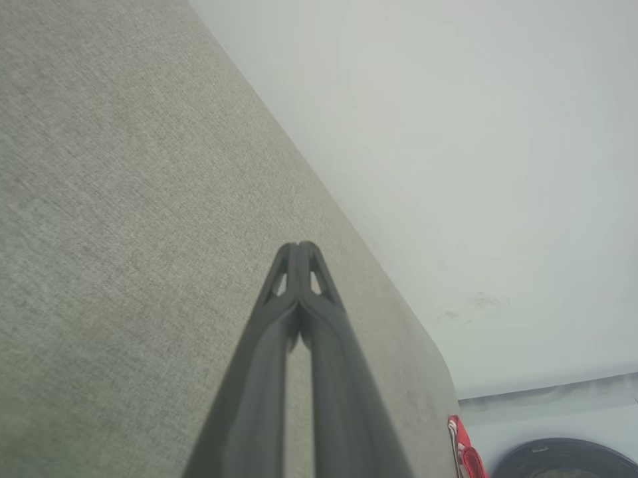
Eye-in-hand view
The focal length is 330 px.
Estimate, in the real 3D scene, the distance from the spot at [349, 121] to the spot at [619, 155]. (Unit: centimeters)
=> approx 50.5 centimeters
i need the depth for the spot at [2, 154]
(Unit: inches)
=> 5.4 inches.
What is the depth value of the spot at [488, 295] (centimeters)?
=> Looks like 86.1 centimeters.
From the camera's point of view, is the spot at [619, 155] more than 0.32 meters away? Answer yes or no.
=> yes
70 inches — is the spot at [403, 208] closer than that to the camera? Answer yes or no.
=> yes
